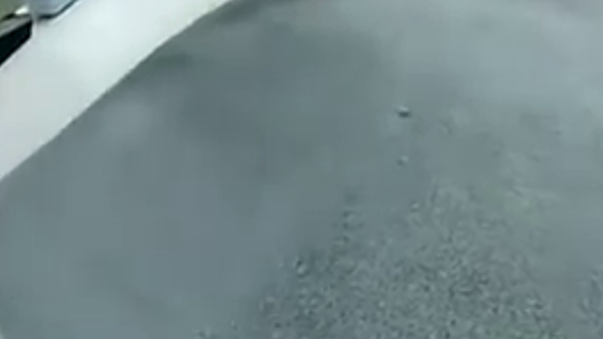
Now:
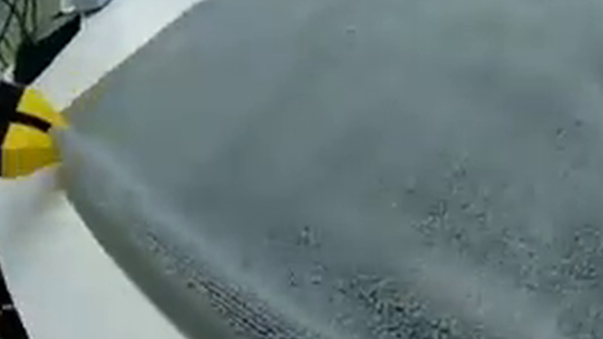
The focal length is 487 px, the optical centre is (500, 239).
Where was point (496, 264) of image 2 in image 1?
out of view
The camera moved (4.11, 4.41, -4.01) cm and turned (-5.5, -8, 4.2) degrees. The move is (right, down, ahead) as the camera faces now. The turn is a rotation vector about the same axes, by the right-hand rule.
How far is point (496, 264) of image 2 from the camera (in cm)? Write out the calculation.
Match in image 1: out of view, so can't triangulate
Depth by eye ≈ 15.7 cm
